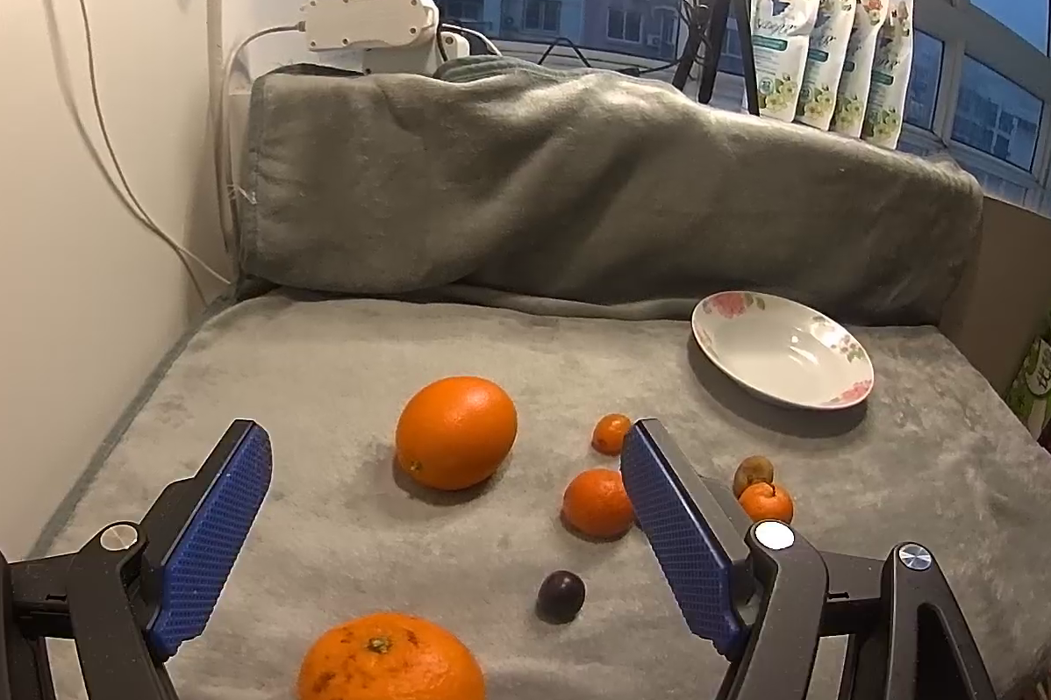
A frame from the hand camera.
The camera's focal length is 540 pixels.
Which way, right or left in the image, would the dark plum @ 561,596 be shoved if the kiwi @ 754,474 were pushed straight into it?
Left.
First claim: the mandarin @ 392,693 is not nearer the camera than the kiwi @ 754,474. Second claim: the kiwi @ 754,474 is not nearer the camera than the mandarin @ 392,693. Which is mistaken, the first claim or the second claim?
The first claim.
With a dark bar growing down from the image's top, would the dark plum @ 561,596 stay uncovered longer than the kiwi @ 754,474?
Yes.
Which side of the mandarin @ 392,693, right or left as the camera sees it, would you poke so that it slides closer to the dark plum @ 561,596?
Left.
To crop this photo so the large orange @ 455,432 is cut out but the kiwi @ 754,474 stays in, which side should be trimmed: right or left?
Left.
